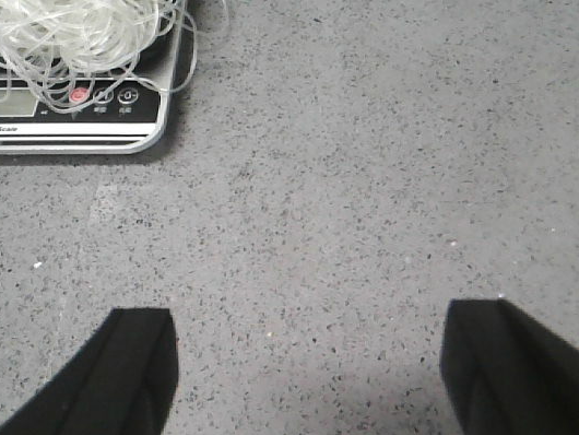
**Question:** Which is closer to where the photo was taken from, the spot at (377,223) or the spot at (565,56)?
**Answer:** spot at (377,223)

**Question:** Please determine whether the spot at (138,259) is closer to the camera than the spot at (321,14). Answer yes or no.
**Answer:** Yes

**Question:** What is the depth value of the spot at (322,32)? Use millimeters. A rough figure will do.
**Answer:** 368

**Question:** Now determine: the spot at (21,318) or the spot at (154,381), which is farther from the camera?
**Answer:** spot at (21,318)

